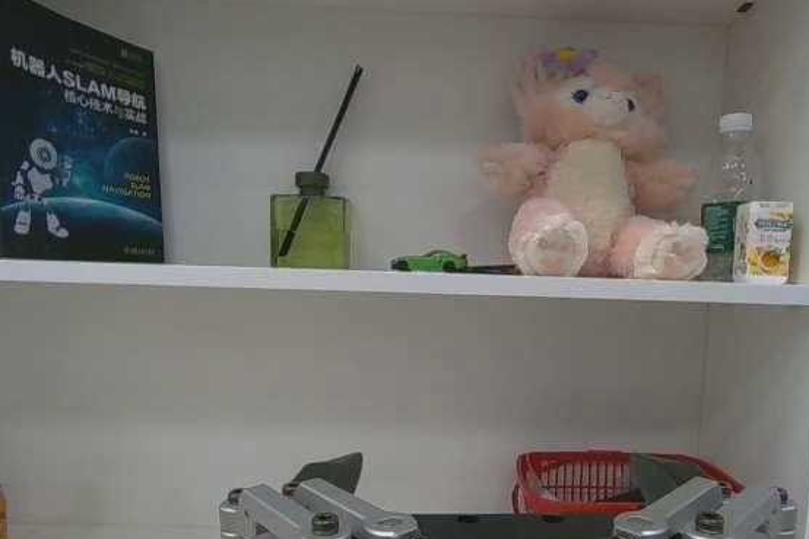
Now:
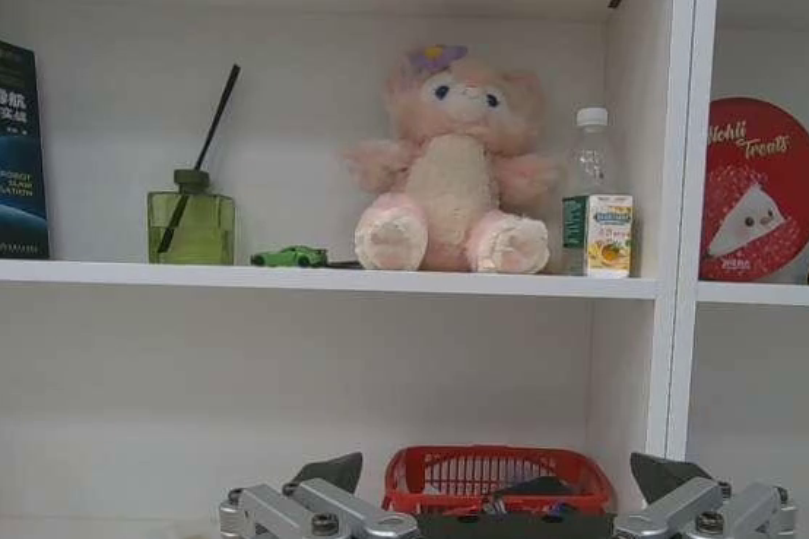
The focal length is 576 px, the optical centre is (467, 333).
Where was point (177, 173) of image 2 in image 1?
[299, 175]
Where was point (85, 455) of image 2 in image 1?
[193, 462]
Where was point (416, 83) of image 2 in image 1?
[551, 87]
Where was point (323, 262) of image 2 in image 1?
[466, 266]
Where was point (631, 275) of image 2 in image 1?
[790, 281]
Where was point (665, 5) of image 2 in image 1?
out of view
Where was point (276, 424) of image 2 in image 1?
[389, 430]
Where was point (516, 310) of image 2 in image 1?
[632, 315]
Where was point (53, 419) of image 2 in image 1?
[161, 426]
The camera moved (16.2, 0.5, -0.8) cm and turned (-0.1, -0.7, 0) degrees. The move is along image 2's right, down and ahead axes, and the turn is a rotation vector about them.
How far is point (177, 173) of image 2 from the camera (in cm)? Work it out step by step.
Match in image 1: (299, 175)
Lens distortion: small
With the camera's turn undone = (299, 175) rotated by (0.1, 0.7, 0) degrees = (307, 174)
Parallax in x = 307 - 177 = 130 px
Pixels from centre = 307 - 467 = -160 px
Depth = (focal length × move right - pixels from centre × move ahead) / parallax = (576 × 16.2 - (-160) × (-0.8)) / 130 = (9331.2 - 128) / 130 = 9203.2 / 130 = 70.8 cm
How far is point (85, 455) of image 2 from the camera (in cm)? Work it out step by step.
Match in image 1: (193, 462)
Lens distortion: small
With the camera's turn undone = (193, 462) rotated by (0.1, 0.7, 0) degrees = (202, 460)
Parallax in x = 202 - 85 = 117 px
Pixels from centre = 202 - 467 = -265 px
Depth = (focal length × move right - pixels from centre × move ahead) / parallax = (576 × 16.2 - (-265) × (-0.8)) / 117 = (9331.2 - 212) / 117 = 9119.2 / 117 = 77.9 cm
